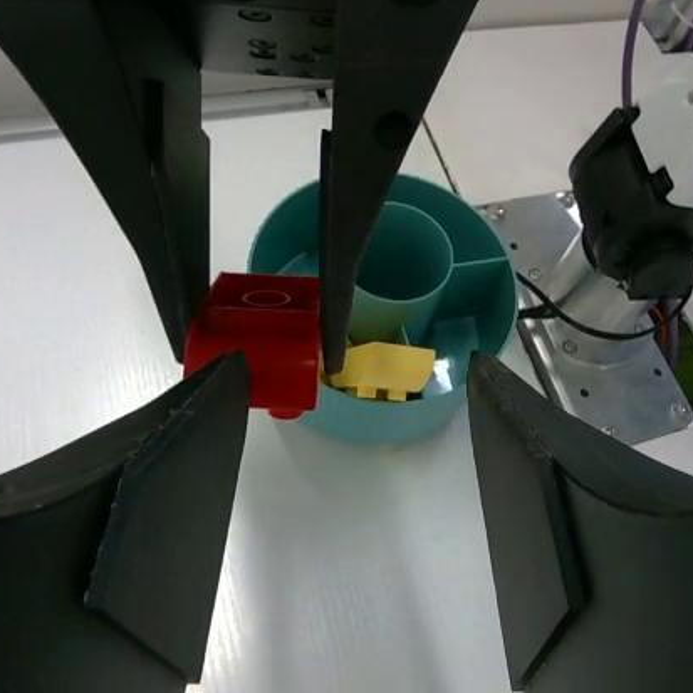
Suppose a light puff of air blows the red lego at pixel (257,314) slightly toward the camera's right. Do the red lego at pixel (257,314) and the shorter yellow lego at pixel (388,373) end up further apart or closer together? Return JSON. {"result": "closer together"}
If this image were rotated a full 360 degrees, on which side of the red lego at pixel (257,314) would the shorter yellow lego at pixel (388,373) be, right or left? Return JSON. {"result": "right"}
